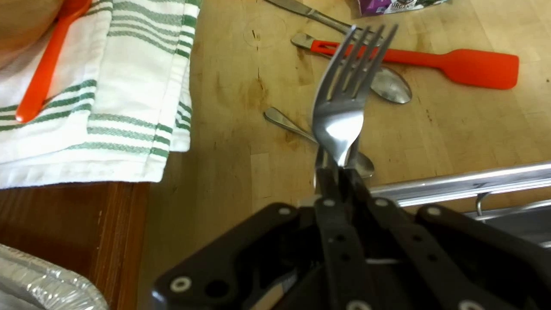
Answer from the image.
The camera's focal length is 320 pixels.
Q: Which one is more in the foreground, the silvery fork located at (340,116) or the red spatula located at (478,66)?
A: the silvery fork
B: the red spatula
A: A
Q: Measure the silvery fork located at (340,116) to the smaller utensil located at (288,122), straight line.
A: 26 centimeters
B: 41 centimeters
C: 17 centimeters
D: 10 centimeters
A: A
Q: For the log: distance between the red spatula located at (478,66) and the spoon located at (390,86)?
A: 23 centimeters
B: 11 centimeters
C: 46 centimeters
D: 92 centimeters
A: B
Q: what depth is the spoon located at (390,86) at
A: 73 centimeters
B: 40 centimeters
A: B
